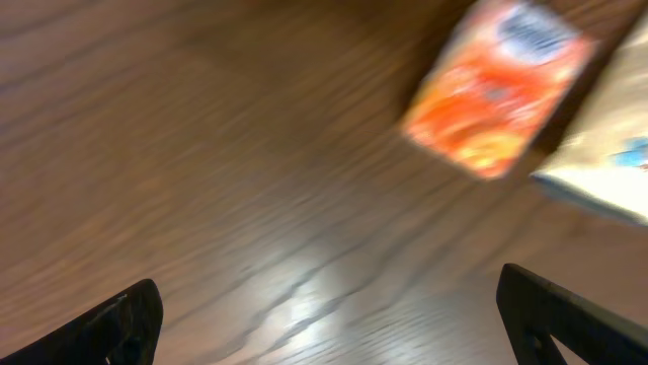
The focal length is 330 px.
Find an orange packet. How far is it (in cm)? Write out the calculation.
Pixel: (516, 57)
Edge pixels: (446, 51), (545, 120)
Span in pixels = √((545 - 446)² + (120 - 51)²) = 121 px
True span ≈ 5.8 cm
Depth = focal length · true span / span in pixels = 330 · 5.8 / 121 = 15.8 cm
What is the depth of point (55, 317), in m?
0.219
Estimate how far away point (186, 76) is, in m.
0.181
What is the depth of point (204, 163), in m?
0.192
